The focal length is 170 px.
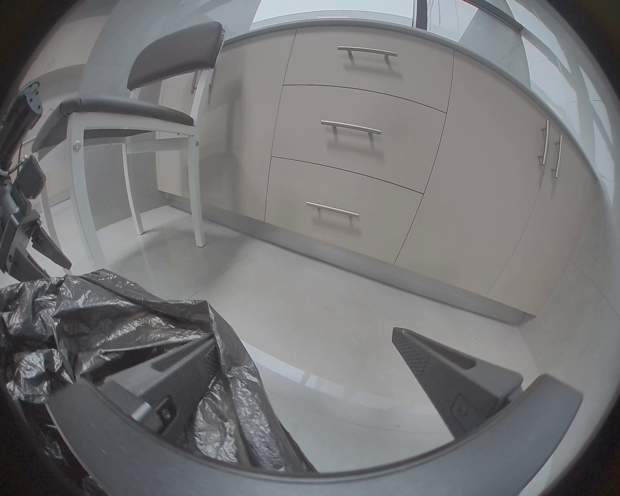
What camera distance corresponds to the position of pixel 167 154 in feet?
2.004

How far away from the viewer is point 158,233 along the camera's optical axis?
0.572m

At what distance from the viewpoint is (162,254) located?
0.474m

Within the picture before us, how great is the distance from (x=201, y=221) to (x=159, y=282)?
253 mm

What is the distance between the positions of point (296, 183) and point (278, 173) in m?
0.068

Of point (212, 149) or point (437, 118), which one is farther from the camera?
point (212, 149)

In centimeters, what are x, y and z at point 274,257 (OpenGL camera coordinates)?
(-12.9, -3.4, -60.4)

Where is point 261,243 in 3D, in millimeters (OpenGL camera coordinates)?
(-199, 19, -673)

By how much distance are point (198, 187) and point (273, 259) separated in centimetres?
35.9

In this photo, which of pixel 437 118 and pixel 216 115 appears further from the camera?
pixel 216 115

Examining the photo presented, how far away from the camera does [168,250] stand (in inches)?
19.70

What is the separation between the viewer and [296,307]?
1.381 ft

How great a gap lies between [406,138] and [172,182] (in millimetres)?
1011

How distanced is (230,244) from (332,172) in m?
0.463

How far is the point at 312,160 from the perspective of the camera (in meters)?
0.441

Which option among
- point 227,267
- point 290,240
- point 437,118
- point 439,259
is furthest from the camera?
point 290,240

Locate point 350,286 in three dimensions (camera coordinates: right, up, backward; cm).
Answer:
(13.5, -12.7, -53.8)

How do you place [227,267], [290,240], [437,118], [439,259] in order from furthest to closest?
[290,240]
[227,267]
[439,259]
[437,118]

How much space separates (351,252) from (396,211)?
8.62 inches

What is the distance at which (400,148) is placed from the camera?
1.144ft

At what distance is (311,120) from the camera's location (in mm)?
390

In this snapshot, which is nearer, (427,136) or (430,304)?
(427,136)

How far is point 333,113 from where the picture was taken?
14.34 inches
